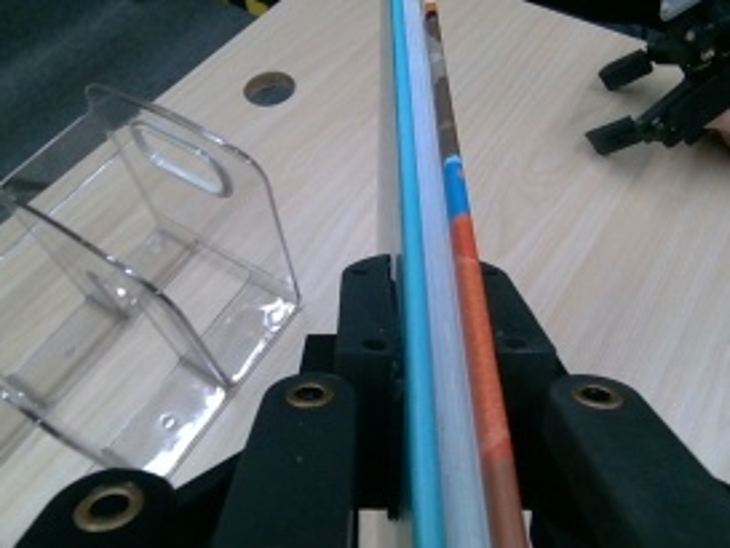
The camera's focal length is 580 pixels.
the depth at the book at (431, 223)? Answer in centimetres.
around 9.0cm

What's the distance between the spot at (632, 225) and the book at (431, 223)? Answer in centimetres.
around 40.7cm

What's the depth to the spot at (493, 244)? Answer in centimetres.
around 44.4cm

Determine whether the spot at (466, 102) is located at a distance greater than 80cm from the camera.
no

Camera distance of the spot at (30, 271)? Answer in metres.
around 0.457m

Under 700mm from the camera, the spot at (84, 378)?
yes

